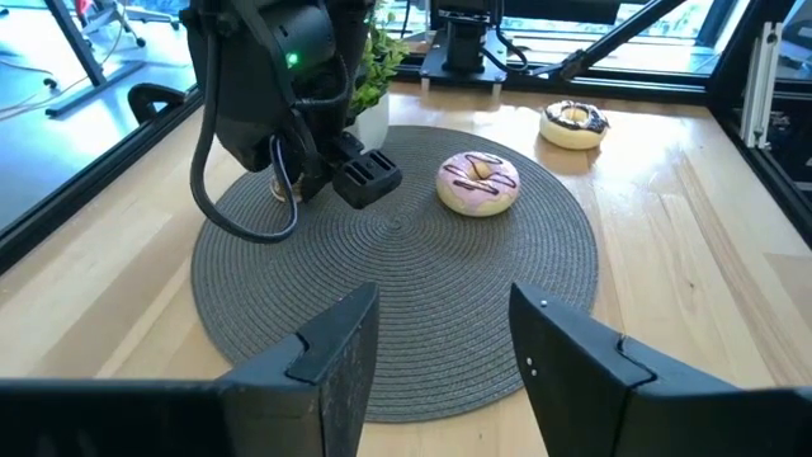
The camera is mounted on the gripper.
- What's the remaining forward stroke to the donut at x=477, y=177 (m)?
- 0.309 m.
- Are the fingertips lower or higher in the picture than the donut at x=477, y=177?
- Lower.
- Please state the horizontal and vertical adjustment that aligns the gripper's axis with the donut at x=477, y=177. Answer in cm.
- 5.6 cm to the right, then 3.2 cm down.
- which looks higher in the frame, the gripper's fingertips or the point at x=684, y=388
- The gripper's fingertips.
